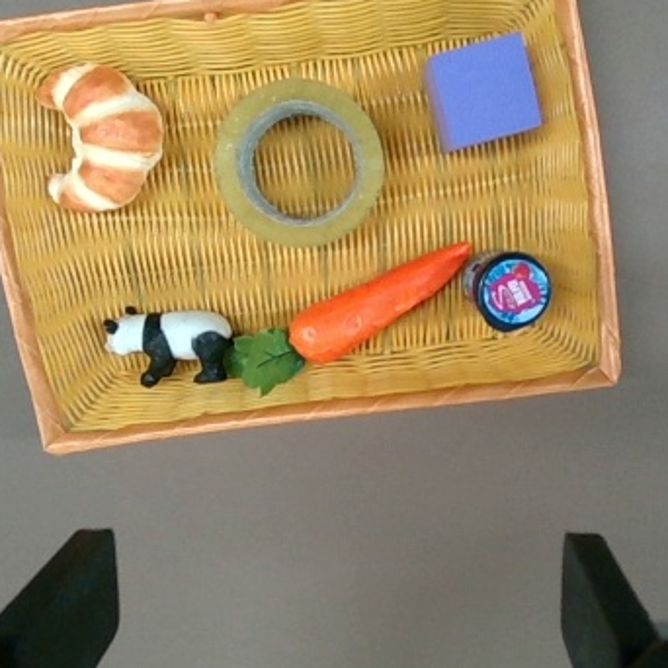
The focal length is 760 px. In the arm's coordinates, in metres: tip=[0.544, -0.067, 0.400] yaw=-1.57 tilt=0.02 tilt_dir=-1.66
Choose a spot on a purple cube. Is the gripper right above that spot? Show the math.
Purple cube: pixel (483, 92)
Spot straight below the gripper: (364, 334)
Gap right in the image ≈ 0.079 m
Gap up in the image ≈ 0.159 m
Image right, in the arm's axes = (cos(yaw), sin(yaw)) = (cos(-1.57), sin(-1.57)) = (0.001, -1.000)
Image up, in the arm's axes = (-sin(yaw), cos(yaw)) = (1.000, 0.001)
Move = gap right · image right + gap up · image up = 0.079 · (0.001, -1.000) + 0.159 · (1.000, 0.001) = (0.159, -0.079) m
Target = tip + move = (0.544, -0.067) + (0.159, -0.079) = (0.703, -0.146) m
Distance to move = √(0.159² + (-0.079)²) = 0.178 m
Lined up (within 0.02 m)? 0.178 ≥ 0.02, so no
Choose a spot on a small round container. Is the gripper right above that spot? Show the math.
Small round container: pixel (504, 282)
Spot straight below the gripper: (364, 334)
Gap right in the image ≈ 0.089 m
Gap up in the image ≈ 0.039 m
Image right, in the arm's axes = (cos(yaw), sin(yaw)) = (cos(-1.57), sin(-1.57)) = (0.001, -1.000)
Image up, in the arm's axes = (-sin(yaw), cos(yaw)) = (1.000, 0.001)
Move = gap right · image right + gap up · image up = 0.089 · (0.001, -1.000) + 0.039 · (1.000, 0.001) = (0.039, -0.089) m
Target = tip + move = (0.544, -0.067) + (0.039, -0.089) = (0.583, -0.156) m
Distance to move = √(0.039² + (-0.089)²) = 0.097 m
Lined up (within 0.02 m)? 0.097 ≥ 0.02, so no
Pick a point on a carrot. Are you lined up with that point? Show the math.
Carrot: pixel (338, 323)
Spot straight below the gripper: (364, 334)
Gap right in the image ≈ -0.018 m
Gap up in the image ≈ 0.009 m
Image right, in the arm's axes = (cos(yaw), sin(yaw)) = (cos(-1.57), sin(-1.57)) = (0.001, -1.000)
Image up, in the arm's axes = (-sin(yaw), cos(yaw)) = (1.000, 0.001)
Move = gap right · image right + gap up · image up = -0.018 · (0.001, -1.000) + 0.009 · (1.000, 0.001) = (0.009, 0.018) m
Target = tip + move = (0.544, -0.067) + (0.009, 0.018) = (0.553, -0.049) m
Distance to move = √(0.009² + 0.018²) = 0.02012 m
Lined up (within 0.02 m)? 0.02012 ≥ 0.02, so no
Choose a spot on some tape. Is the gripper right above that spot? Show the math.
Tape: pixel (288, 98)
Spot straight below the gripper: (364, 334)
Gap right in the image ≈ -0.047 m
Gap up in the image ≈ 0.159 m
Image right, in the arm's axes = (cos(yaw), sin(yaw)) = (cos(-1.57), sin(-1.57)) = (0.001, -1.000)
Image up, in the arm's axes = (-sin(yaw), cos(yaw)) = (1.000, 0.001)
Move = gap right · image right + gap up · image up = -0.047 · (0.001, -1.000) + 0.159 · (1.000, 0.001) = (0.159, 0.047) m
Target = tip + move = (0.544, -0.067) + (0.159, 0.047) = (0.703, -0.020) m
Distance to move = √(0.159² + 0.047²) = 0.166 m
Lined up (within 0.02 m)? 0.166 ≥ 0.02, so no
